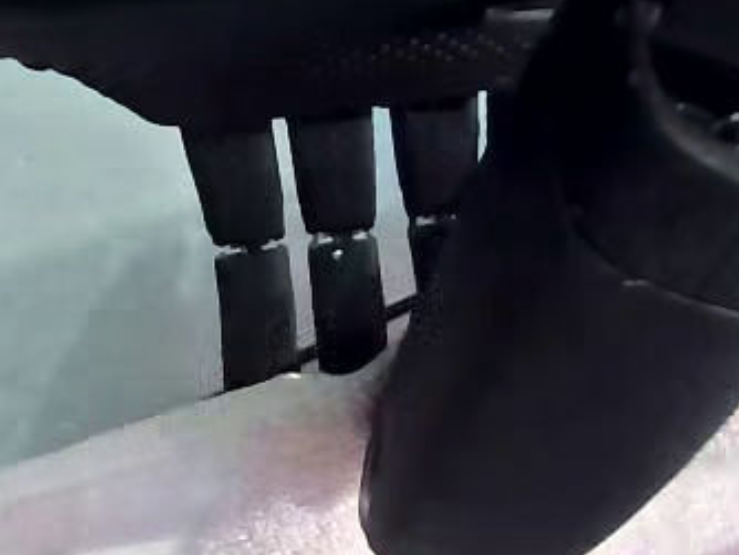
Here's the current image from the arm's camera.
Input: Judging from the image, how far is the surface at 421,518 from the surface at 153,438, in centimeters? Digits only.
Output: 5.7
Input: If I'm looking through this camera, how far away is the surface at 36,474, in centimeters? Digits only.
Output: 13.4
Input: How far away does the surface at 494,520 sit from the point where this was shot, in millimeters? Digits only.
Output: 85
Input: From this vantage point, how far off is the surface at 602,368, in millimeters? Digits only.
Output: 65
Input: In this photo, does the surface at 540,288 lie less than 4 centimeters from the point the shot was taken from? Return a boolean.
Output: false
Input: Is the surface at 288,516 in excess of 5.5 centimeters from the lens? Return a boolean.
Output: true
